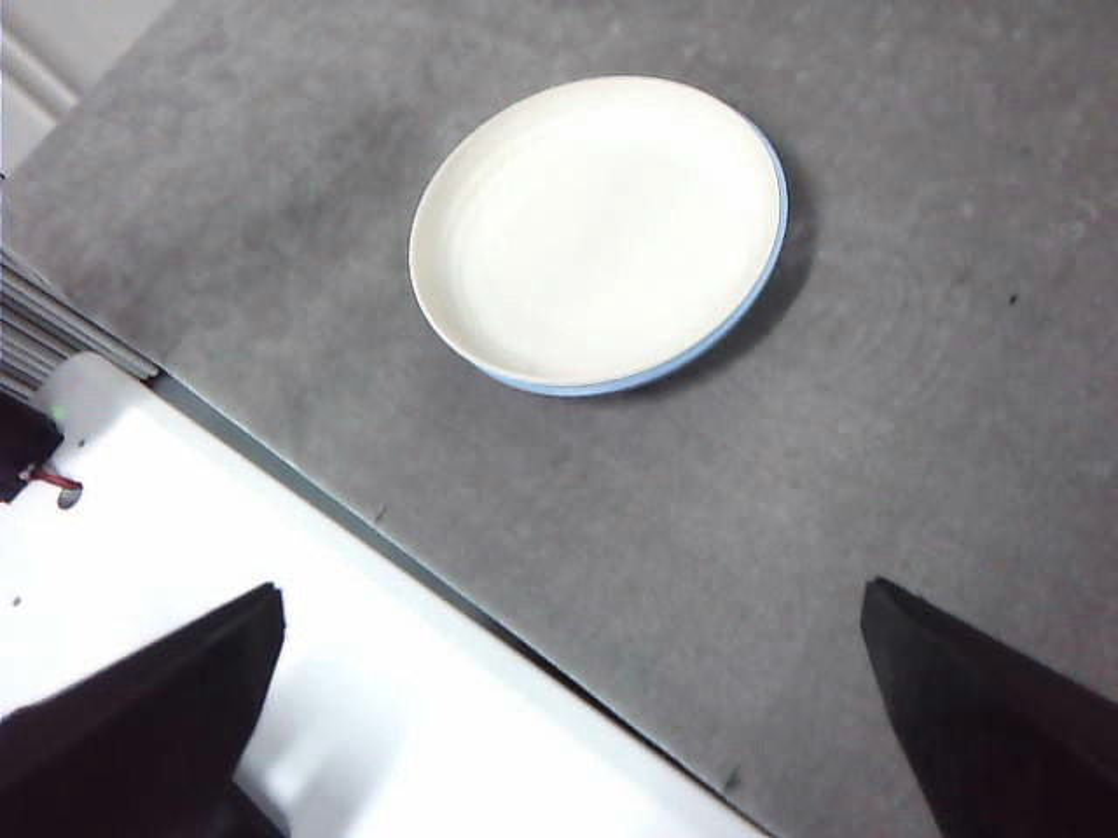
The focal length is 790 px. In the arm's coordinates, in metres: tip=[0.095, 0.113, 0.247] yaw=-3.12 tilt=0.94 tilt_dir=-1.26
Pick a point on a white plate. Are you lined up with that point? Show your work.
White plate: at (600, 231)
Spot straight below the gripper: (782, 767)
Offset right in the picture ≈ -0.065 m
Offset up in the picture ≈ 0.278 m
Picture right, in the arm's axes = (cos(yaw), sin(yaw)) = (cos(-3.12), sin(-3.12)) = (-1.000, -0.022)
Picture up, in the arm's axes = (-sin(yaw), cos(yaw)) = (0.022, -1.000)
Move = offset right * picture right + offset up * picture up = -0.065 * (-1.000, -0.022) + 0.278 * (0.022, -1.000) = (0.071, -0.277) m
New position = tip + move = (0.095, 0.113) + (0.071, -0.277) = (0.166, -0.164) m
Length of the move = sqrt(0.071^2 + (-0.277)^2) = 0.286 m
Lined up (within 0.02 m)? 0.286 >= 0.02, so no
